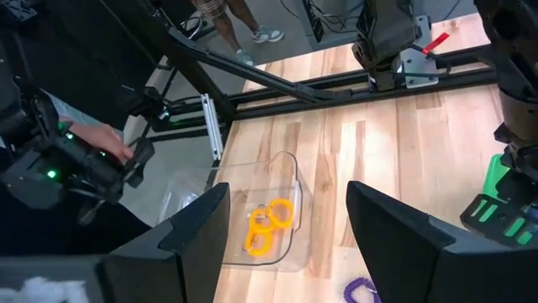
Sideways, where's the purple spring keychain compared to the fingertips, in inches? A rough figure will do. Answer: right: 5
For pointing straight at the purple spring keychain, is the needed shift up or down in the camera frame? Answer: down
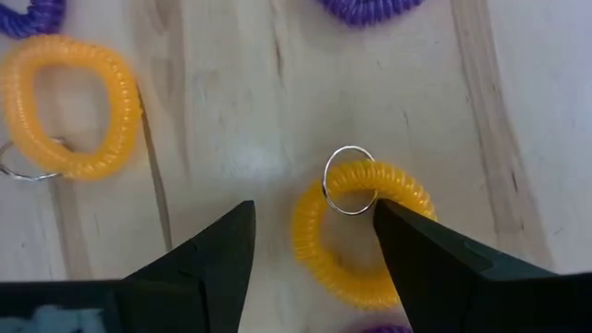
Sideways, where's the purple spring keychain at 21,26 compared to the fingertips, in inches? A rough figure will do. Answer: left: 4
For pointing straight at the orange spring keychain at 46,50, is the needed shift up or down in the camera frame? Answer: up
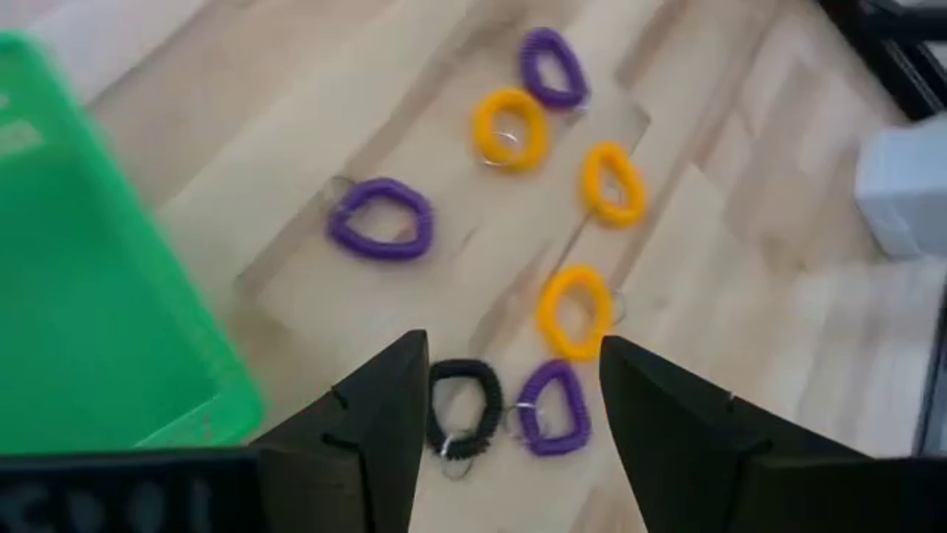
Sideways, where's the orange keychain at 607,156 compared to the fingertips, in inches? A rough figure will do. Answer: right: 3
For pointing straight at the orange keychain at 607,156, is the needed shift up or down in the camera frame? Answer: up
